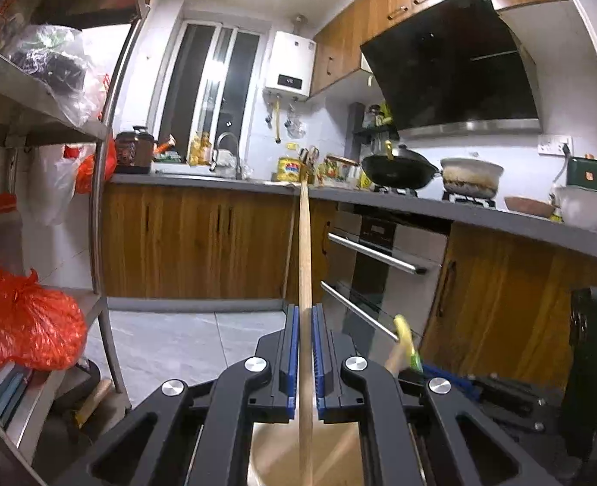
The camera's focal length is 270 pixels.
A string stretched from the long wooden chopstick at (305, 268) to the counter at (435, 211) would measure 0.581 meters.
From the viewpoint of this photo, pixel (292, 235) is 1.569 meters away.
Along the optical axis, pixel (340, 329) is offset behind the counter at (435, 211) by 0.433 meters.
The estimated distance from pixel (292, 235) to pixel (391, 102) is 0.985 meters.
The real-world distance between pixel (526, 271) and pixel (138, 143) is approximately 1.744 meters.
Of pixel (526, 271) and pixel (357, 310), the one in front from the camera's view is pixel (526, 271).
